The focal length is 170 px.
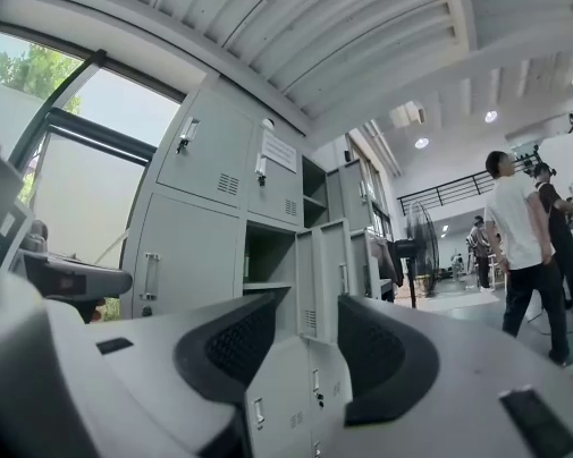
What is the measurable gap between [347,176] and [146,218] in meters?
0.931

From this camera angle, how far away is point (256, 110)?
1360 millimetres

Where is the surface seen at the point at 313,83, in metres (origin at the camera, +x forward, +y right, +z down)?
(1.331, 0.238, -1.437)

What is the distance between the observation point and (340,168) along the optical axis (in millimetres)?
958

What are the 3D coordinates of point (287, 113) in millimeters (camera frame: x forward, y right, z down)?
(1491, -11, -1146)

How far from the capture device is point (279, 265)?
2.734 feet

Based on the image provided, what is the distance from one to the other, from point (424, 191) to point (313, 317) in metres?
4.817

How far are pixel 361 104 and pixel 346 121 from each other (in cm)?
23.5

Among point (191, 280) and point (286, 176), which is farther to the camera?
point (286, 176)

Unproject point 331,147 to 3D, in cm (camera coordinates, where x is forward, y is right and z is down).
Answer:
(244.2, 70.1, -127.7)

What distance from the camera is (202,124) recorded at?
474 millimetres

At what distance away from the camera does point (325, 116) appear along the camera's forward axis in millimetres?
1620

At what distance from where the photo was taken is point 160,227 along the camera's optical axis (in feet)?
1.201

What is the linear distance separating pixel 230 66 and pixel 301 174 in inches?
47.99

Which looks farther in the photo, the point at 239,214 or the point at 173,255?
the point at 239,214

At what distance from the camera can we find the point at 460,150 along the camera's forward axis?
9.238ft

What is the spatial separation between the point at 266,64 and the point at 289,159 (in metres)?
1.236

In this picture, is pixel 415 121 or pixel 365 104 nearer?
pixel 365 104

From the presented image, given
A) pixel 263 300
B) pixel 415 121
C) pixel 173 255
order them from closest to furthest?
pixel 263 300 < pixel 173 255 < pixel 415 121

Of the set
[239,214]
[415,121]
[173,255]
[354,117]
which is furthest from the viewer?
[415,121]

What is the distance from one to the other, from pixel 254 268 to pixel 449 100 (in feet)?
17.221

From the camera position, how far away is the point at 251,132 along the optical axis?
63.0cm

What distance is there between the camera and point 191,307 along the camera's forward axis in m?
0.384
